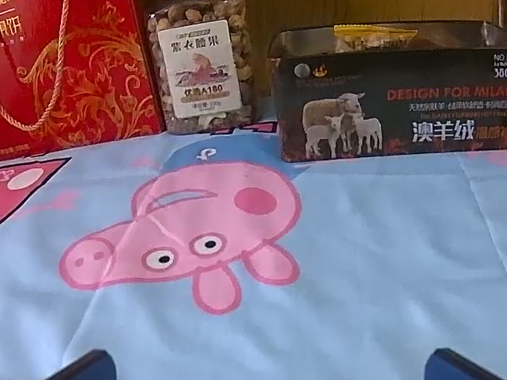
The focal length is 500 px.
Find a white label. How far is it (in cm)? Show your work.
Pixel: (199, 60)
Opposite edges: (166, 75), (234, 63)
Span in pixels = sqrt((234 - 166)**2 + (75 - 63)**2) = 69 px
True span ~ 6.2 cm
Depth = focal length * true span / span in pixels = 500 * 6.2 / 69 = 44.9 cm
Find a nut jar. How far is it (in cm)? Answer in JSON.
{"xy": [196, 12], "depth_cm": 39.9}
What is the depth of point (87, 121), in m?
0.464
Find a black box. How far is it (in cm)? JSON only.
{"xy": [454, 87], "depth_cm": 33.3}
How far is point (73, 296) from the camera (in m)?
0.280
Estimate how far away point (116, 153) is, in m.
0.437
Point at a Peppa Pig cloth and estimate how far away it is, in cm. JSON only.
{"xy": [270, 305], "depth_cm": 25.7}
